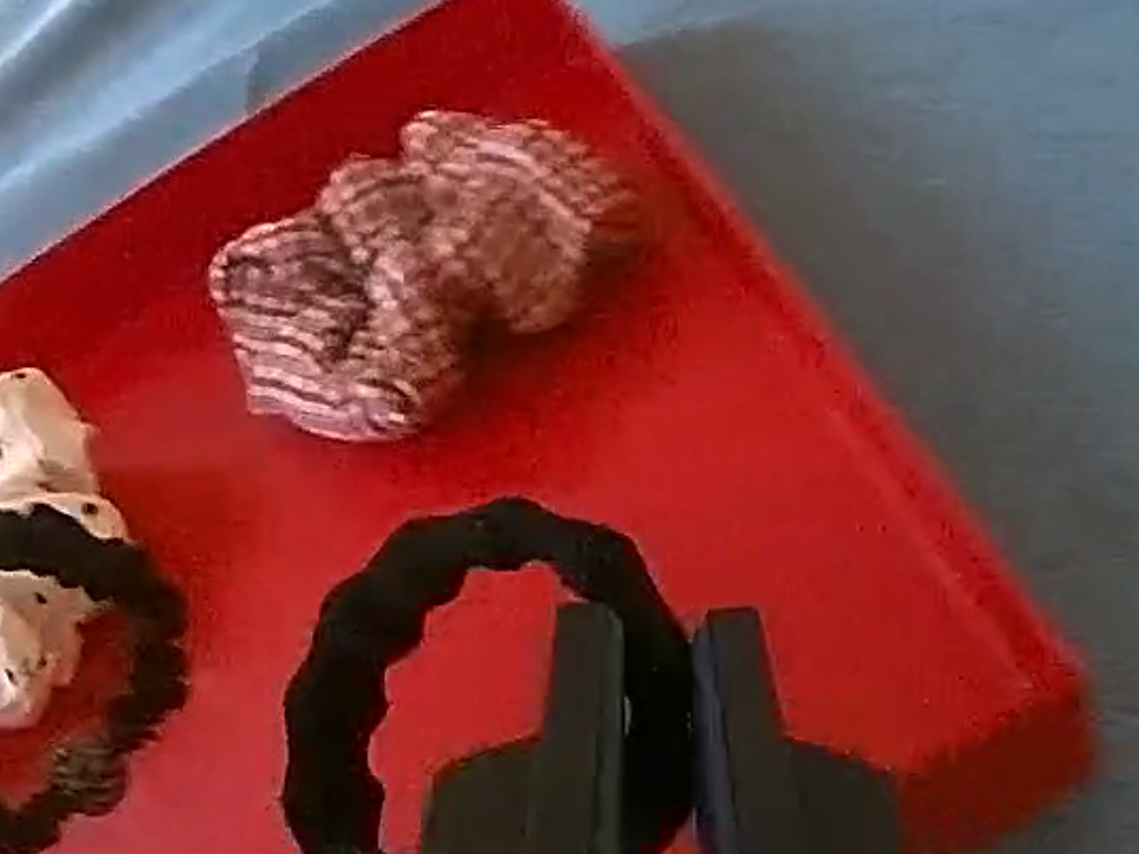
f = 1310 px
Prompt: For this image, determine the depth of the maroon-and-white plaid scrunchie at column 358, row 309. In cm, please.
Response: 27.1 centimetres.

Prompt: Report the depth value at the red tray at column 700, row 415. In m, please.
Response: 0.244 metres.

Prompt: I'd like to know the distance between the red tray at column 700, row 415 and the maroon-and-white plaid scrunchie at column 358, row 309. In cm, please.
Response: 7.8 centimetres.

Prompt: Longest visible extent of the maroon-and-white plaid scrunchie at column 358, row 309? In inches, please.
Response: 3.6 inches.

